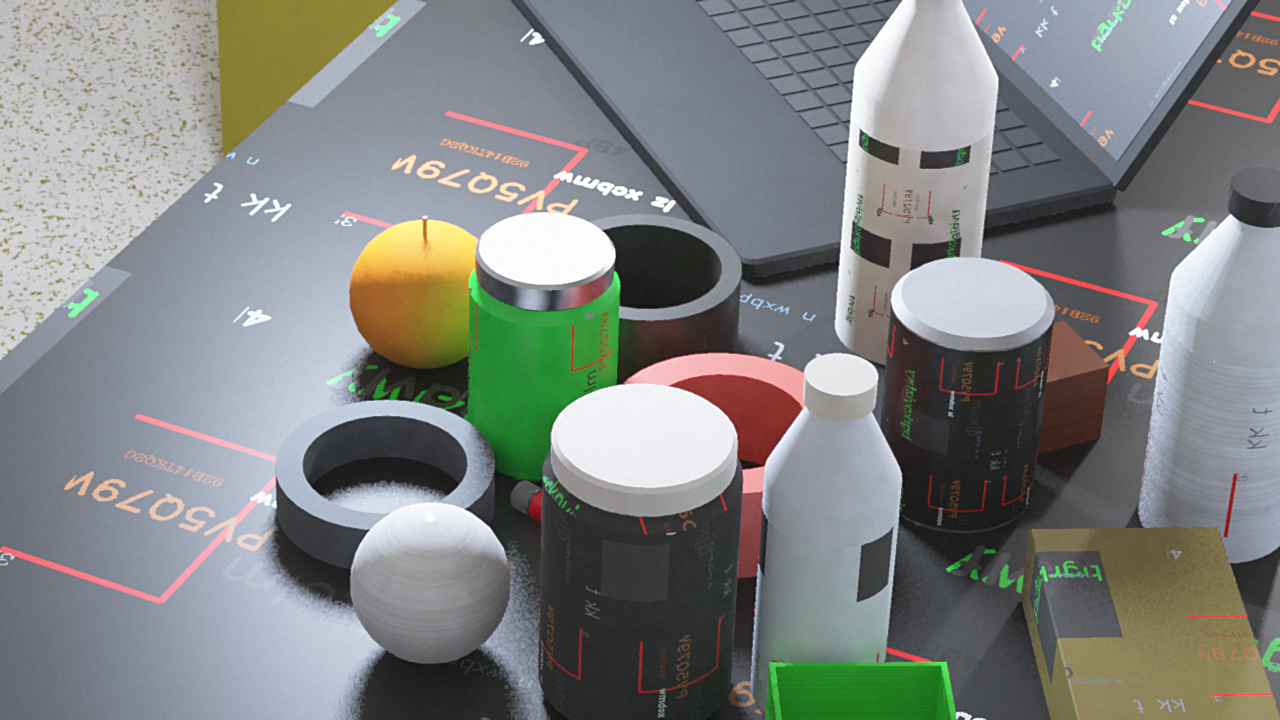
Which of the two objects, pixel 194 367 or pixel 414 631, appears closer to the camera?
pixel 414 631

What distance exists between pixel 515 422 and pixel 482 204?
0.827 ft

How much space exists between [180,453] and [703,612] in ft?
1.04

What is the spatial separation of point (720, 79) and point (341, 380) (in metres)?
0.34

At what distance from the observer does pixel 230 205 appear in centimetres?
183.0

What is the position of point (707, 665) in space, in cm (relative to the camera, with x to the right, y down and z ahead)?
(2.9, 12.9, 147.6)

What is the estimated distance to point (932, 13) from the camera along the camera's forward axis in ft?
5.38

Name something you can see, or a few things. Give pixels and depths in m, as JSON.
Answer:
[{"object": "jar", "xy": [538, 332], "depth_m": 1.583}]

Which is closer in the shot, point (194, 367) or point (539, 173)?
point (194, 367)

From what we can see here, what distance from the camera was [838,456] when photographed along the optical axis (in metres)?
1.43

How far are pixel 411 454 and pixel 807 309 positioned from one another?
23.7cm

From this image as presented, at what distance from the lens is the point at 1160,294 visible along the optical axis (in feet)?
5.87

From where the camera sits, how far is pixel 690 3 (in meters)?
2.00

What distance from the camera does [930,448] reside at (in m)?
1.59

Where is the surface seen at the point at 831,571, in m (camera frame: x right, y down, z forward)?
(0.079, 0.088, 1.449)

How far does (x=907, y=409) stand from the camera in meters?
1.59

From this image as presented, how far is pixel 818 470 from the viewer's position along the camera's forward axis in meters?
1.43

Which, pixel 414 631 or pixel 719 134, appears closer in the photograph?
pixel 414 631
